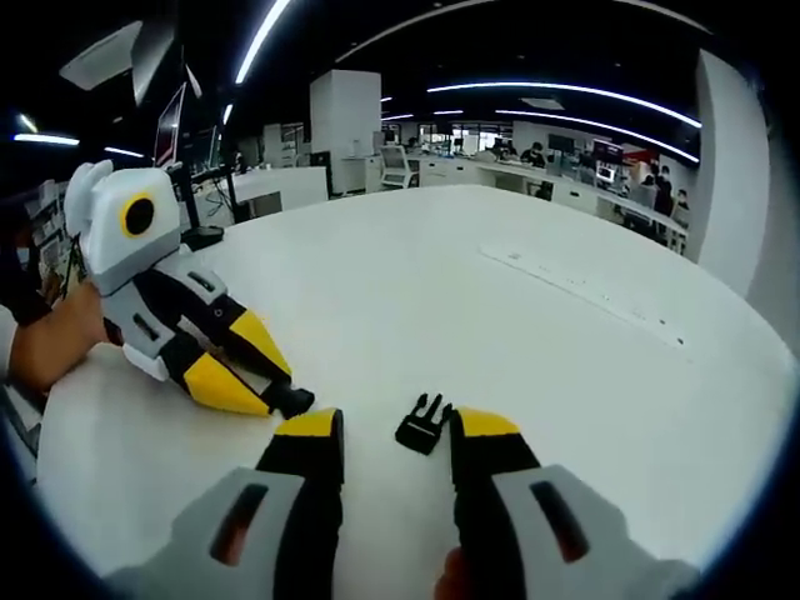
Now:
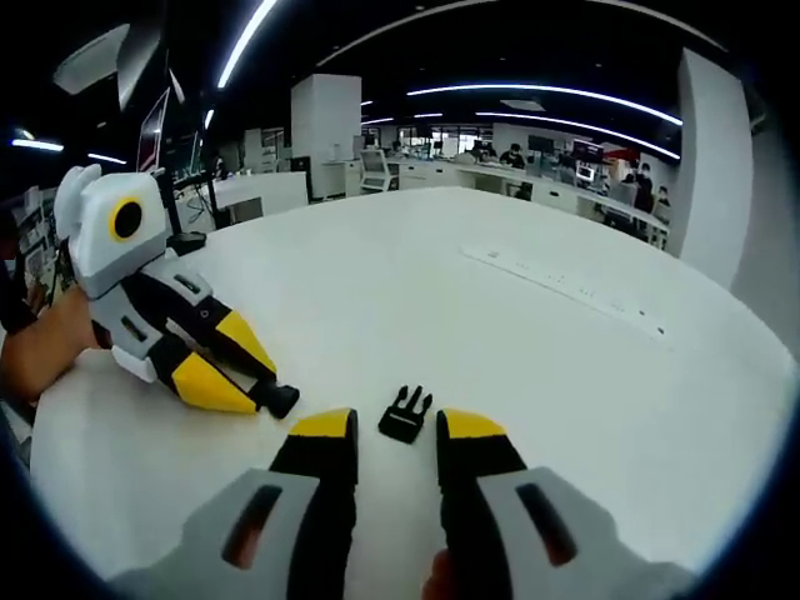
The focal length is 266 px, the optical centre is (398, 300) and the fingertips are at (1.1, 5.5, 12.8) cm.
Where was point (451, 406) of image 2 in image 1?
[467, 405]
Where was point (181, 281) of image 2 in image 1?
[196, 279]
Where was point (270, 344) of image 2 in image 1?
[285, 344]
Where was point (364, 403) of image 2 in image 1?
[382, 409]
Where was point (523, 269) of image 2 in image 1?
[544, 272]
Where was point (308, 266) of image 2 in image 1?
[329, 264]
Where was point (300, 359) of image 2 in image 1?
[318, 360]
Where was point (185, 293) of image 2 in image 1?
[199, 290]
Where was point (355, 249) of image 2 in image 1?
[378, 247]
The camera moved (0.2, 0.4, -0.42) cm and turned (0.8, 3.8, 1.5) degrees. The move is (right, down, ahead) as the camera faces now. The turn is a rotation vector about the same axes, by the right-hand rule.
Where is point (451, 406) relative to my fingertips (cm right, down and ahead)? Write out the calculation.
In image 1: (467, 405)
Lens distortion: small
Corrected for the turn = (467, 405) rotated by (-0.8, -3.8, -1.5) degrees = (452, 406)
Parallax in x = 452 − 451 = 1 px, too small to triangulate
Depth ≈ 13.3 cm
Right of the camera ≈ 2.8 cm
Down from the camera ≈ 5.7 cm
Offset = (right, down, depth) − fingertips = (2.8, 5.7, 13.3) − (1.1, 5.5, 12.8) = (1.7, 0.2, 0.5) cm
Is that point where the fingertips would close? maybe
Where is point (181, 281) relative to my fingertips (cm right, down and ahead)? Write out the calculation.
In image 1: (196, 279)
Lens distortion: too large to triangulate
Depth ≈ 13.8 cm
Right of the camera ≈ -15.0 cm
Down from the camera ≈ -1.3 cm
Offset = (right, down, depth) − fingertips = (-15.0, -1.3, 13.8) − (1.1, 5.5, 12.8) = (-16.1, -6.8, 1.0) cm
Is that point where the fingertips would close? no
